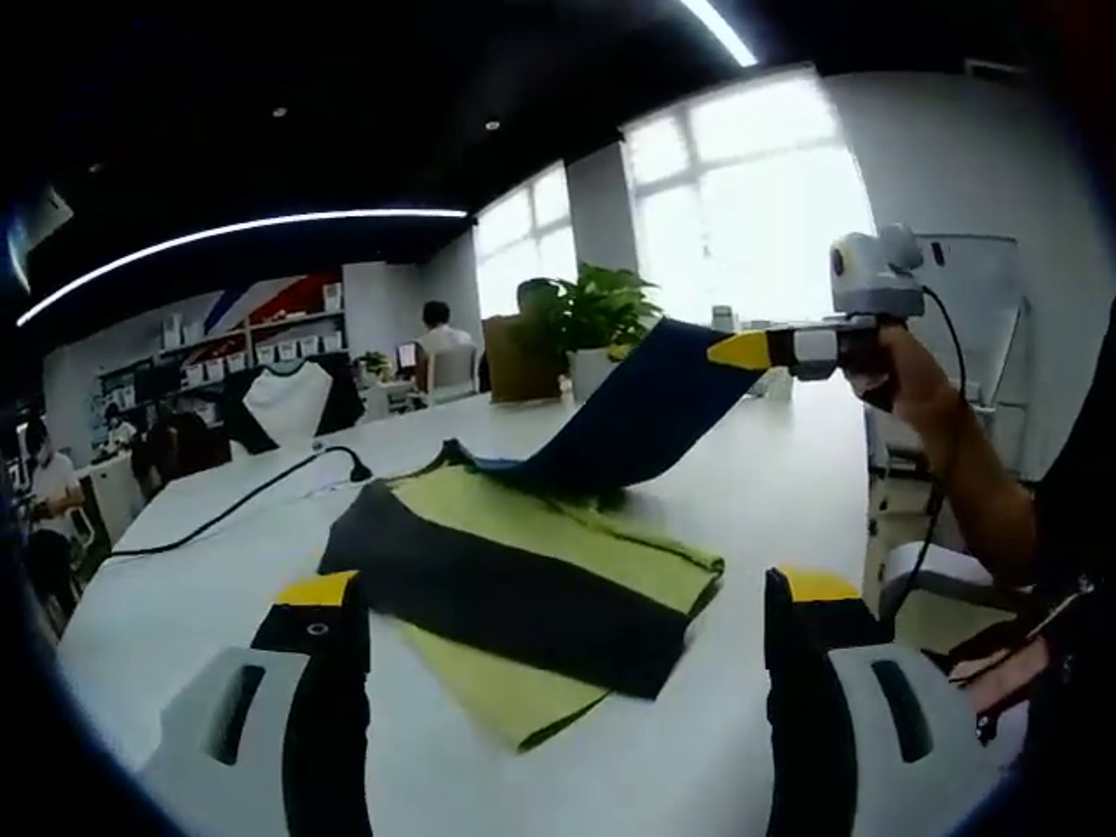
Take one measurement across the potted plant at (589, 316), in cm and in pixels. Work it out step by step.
True span ≈ 29.1 cm
Edge pixels: (557, 352), (631, 271)
Span in pixels = √((631 − 557)² + (352 − 271)²) = 110 px
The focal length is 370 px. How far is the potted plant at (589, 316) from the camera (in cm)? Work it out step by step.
Depth = focal length × true span / span in pixels = 370 × 29.1 / 110 = 97.9 cm
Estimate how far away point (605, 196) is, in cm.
263.3
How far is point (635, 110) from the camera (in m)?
2.120
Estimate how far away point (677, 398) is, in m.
0.284
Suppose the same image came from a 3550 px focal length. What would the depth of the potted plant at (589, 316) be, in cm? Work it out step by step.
Depth = focal length × true span / span in pixels = 3550 × 29.1 / 110 = 939.1 cm
